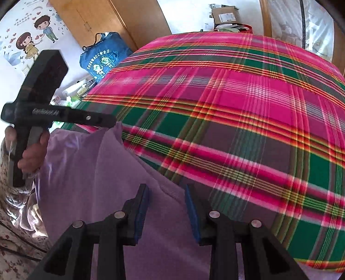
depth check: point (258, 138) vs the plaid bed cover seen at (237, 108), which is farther The plaid bed cover seen at (237, 108)
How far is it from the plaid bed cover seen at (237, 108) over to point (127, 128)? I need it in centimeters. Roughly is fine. Roughly 16 centimetres
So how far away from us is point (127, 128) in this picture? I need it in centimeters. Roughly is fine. Roughly 21 centimetres
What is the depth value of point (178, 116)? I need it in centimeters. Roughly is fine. Roughly 19 centimetres
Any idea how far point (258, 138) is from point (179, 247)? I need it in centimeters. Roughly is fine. Roughly 13 centimetres
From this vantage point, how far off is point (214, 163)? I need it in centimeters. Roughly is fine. Roughly 14 centimetres
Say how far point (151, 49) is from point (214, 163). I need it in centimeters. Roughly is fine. Roughly 45 centimetres
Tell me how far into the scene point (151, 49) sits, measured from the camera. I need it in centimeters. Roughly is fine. Roughly 41 centimetres
